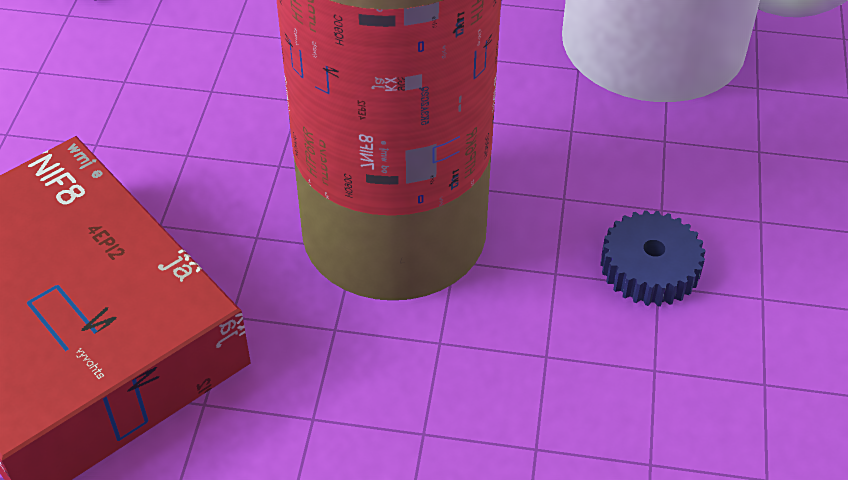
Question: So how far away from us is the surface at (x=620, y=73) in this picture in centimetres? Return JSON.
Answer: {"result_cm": 44.6}

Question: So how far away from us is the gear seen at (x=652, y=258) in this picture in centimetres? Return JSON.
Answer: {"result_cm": 39.3}

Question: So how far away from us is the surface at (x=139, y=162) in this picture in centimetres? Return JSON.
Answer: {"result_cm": 43.1}

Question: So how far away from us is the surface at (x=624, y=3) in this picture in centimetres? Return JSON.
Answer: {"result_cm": 42.4}

